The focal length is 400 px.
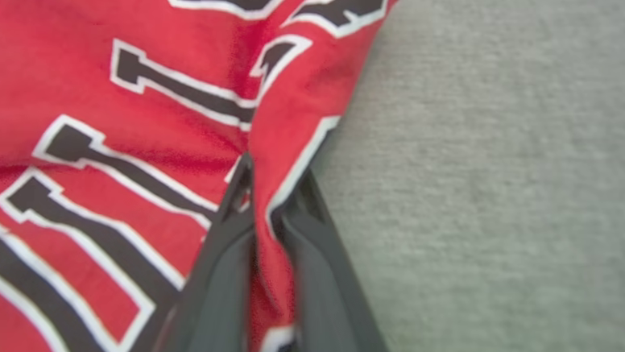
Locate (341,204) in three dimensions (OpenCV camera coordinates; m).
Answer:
(0.007, 0.006, 0.094)

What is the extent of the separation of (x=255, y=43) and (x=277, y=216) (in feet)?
0.149

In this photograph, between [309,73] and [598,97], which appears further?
[598,97]

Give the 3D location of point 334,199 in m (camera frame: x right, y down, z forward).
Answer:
(0.005, 0.005, 0.095)

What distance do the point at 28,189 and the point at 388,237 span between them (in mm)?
85

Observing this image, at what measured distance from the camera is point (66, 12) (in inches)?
3.77

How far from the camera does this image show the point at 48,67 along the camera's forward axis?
3.75 inches

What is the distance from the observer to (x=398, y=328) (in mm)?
82

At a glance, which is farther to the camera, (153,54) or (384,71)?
(384,71)

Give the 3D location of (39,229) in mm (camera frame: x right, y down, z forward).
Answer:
(-60, 12, 82)

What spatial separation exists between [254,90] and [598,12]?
110mm

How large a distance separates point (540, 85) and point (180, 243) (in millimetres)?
100

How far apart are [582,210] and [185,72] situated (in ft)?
0.314

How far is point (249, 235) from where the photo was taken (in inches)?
2.85

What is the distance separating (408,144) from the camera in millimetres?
101

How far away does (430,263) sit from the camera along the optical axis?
0.287 ft

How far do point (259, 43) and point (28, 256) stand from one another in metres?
0.072

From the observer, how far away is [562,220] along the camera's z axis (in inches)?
3.57

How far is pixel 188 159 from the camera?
0.297 feet

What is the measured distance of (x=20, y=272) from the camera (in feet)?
0.270
